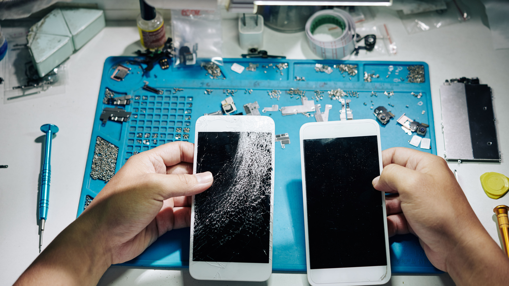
Prompt: Width across the roll of tape, please. I need it in centimetres. Reply in plain English.
Response: I'd put it at 7.4 centimetres.

Prompt: What is the longest measurement of the blue silicone repair mat in centimetres? Reply in plain English.
Response: Somewhere around 46.2 centimetres.

Prompt: Not the length, the width: how wide is the clear plastic bag near column 196, row 36 in centimetres? Reply in plain English.
Response: About 7.9 centimetres.

